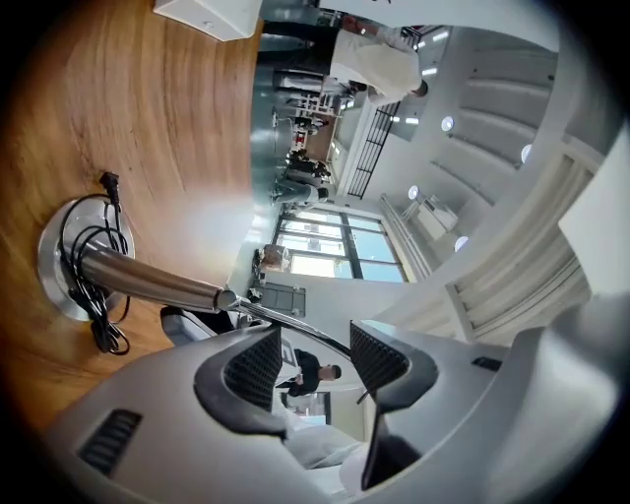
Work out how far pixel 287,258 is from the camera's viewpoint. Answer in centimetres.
383.0

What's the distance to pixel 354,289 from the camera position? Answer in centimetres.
355.7

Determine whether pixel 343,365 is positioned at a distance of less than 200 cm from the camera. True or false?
False

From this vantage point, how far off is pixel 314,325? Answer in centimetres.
283.7

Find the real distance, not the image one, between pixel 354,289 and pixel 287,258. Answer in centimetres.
187.7

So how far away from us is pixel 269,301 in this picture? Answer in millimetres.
2898

